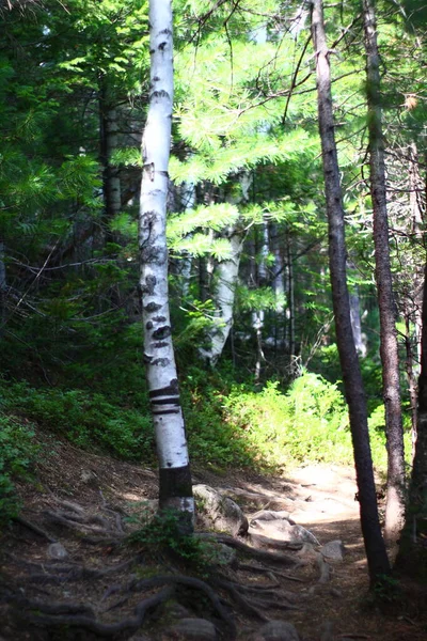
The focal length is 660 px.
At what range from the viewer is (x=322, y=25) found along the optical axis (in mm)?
6918

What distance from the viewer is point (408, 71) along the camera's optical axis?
1108 cm

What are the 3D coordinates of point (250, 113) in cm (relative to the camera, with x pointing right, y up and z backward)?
(69, 388, -1245)

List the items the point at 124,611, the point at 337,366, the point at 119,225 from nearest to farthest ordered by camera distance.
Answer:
the point at 124,611 → the point at 119,225 → the point at 337,366

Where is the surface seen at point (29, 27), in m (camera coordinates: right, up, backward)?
(-3.31, 5.27, -11.94)

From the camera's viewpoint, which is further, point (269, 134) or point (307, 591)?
point (269, 134)

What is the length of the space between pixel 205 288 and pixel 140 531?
1077 cm

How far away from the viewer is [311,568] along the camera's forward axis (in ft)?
26.5

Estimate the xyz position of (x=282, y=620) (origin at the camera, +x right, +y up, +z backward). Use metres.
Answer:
(0.65, -2.82, -6.24)

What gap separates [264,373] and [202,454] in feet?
19.8

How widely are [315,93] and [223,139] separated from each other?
7.08 feet

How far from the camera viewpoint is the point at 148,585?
5.74m

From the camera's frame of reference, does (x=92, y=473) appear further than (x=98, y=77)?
No

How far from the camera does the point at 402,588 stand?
6.07m

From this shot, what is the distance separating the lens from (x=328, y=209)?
667cm

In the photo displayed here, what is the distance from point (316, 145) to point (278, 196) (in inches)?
156

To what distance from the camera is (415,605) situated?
236 inches

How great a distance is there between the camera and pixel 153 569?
5.96 meters

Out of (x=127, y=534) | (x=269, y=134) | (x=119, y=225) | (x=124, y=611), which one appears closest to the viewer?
(x=124, y=611)

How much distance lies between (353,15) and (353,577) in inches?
268

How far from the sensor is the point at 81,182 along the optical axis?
9.30m

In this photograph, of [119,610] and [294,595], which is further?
[294,595]

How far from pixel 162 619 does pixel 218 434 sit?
28.1 ft
